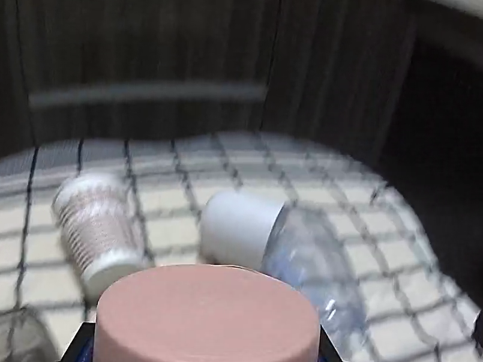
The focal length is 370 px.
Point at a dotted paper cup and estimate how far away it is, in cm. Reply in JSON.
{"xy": [106, 250], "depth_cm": 27.7}
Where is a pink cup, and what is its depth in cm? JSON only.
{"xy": [206, 356], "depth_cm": 7.3}
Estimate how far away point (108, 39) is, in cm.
72.9
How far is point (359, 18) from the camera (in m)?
0.771
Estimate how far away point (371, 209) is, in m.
0.428
